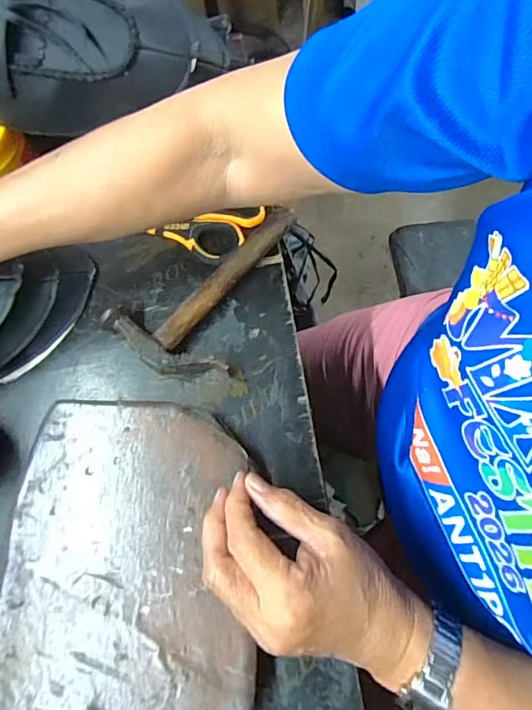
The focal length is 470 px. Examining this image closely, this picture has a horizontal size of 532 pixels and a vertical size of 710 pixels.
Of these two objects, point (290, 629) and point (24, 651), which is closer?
point (290, 629)

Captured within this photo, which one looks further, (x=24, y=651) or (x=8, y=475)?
(x=8, y=475)

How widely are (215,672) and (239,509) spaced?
9.9 centimetres

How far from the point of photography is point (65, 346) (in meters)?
0.420

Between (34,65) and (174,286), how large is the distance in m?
0.206

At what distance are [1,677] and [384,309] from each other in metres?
0.449

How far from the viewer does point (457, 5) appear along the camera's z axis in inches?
5.99

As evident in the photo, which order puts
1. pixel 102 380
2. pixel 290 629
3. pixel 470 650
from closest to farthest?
pixel 290 629 < pixel 470 650 < pixel 102 380

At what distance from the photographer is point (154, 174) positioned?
0.289 m

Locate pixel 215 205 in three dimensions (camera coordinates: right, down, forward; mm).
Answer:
(-35, -109, 317)

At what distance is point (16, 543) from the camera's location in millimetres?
355

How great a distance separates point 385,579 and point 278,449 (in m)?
0.113

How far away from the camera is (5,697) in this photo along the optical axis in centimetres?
32.9

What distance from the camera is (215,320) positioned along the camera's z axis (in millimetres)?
413

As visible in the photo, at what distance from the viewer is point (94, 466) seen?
36.7 cm

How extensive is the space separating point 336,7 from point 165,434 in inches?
66.17

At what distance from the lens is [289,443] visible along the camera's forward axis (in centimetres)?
38.0

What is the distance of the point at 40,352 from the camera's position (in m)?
0.415

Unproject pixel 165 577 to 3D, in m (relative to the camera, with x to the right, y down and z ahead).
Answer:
(-0.064, 0.136, 0.342)

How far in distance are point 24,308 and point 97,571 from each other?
20.6 centimetres

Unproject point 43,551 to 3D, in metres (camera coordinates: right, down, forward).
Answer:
(-0.149, 0.123, 0.352)

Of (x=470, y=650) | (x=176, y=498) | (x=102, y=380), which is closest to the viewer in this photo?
(x=470, y=650)

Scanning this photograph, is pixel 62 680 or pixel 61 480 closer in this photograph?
pixel 62 680
